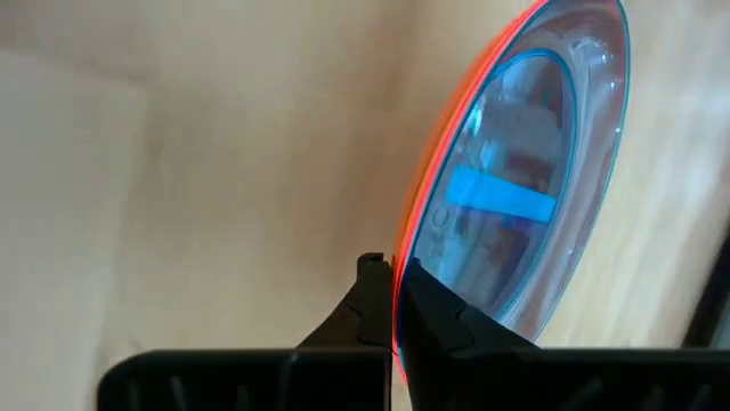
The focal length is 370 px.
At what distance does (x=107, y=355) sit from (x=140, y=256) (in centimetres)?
3.9

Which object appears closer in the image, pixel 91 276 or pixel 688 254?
pixel 91 276

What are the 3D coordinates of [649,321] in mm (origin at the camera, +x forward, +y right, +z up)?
(328, 257, -102)

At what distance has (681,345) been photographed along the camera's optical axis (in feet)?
1.197

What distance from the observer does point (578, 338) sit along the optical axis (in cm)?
28.0

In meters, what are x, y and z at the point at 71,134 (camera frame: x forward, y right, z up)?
(0.114, -0.091, 0.023)

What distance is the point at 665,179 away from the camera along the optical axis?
284 millimetres

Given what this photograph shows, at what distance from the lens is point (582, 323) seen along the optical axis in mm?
277

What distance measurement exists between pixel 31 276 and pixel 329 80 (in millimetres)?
122

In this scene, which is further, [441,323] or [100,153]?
[100,153]

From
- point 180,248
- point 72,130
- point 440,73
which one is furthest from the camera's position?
point 440,73

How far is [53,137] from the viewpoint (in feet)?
0.368

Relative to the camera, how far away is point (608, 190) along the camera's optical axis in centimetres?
25.3

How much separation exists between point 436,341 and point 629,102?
0.843 ft

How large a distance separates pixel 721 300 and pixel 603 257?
190 millimetres

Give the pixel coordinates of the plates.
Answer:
(514,182)

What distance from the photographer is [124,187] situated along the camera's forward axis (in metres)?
0.124

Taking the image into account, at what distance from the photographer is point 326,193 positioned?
0.158 m
